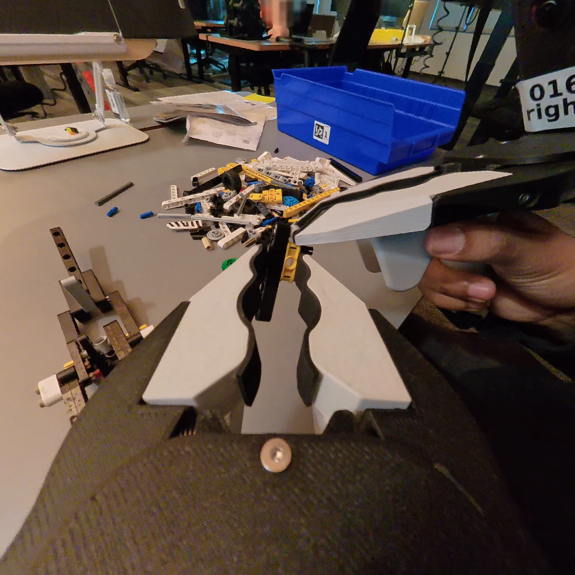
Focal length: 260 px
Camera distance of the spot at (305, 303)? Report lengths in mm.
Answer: 109
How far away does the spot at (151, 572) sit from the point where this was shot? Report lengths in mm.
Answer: 38
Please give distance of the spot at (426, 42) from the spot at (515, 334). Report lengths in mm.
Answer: 4753
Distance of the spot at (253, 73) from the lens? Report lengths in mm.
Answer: 2248
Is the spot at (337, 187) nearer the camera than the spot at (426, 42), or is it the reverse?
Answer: spot at (337, 187)
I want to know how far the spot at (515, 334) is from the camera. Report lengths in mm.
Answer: 198
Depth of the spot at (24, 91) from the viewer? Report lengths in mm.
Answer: 1398
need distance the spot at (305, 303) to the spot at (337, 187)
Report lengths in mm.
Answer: 315
